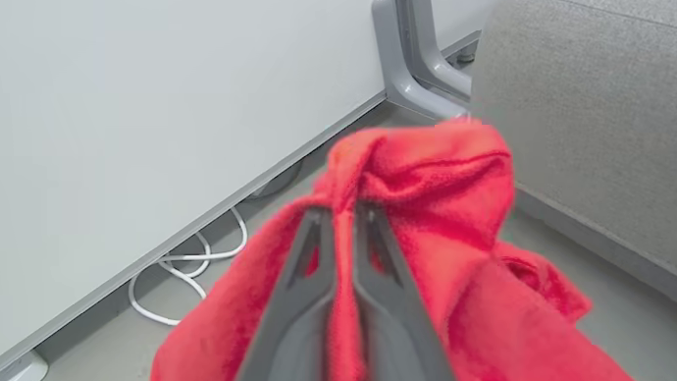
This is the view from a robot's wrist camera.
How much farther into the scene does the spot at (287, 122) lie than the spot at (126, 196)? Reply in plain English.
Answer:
My estimate is 106 mm.
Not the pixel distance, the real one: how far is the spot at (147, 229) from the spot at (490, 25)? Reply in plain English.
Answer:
Roughly 498 mm in a straight line.
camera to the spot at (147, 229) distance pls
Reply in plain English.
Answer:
That's 652 mm.
